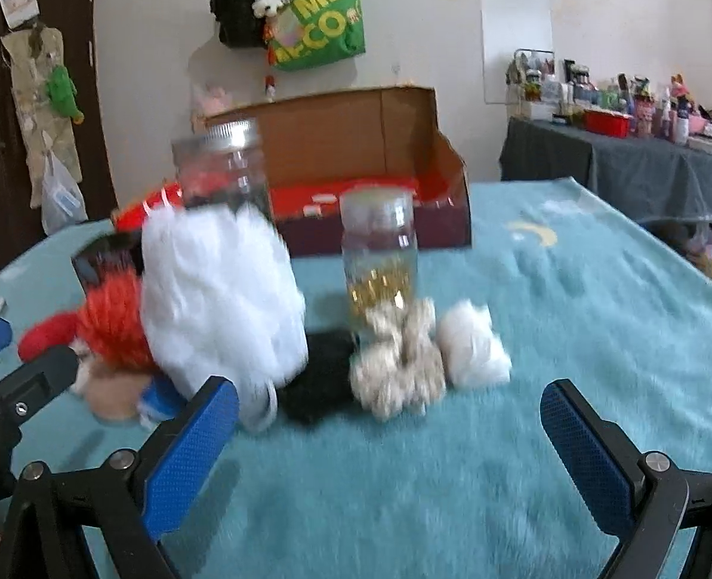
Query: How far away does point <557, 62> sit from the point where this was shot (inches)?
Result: roughly 42.4 in
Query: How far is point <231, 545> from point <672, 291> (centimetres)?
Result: roughly 31.8 cm
